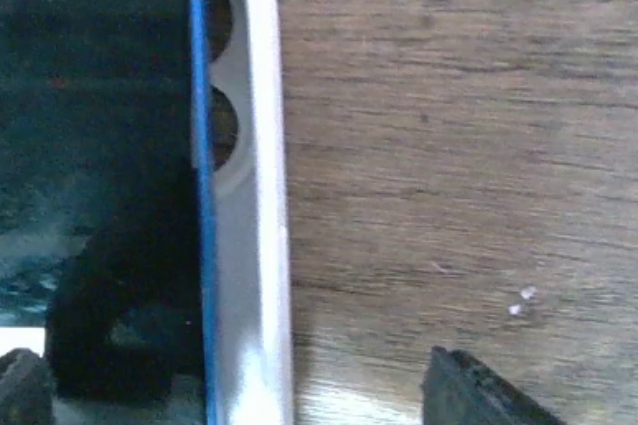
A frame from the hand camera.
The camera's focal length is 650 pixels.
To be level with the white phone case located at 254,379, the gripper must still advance 0.5 in.
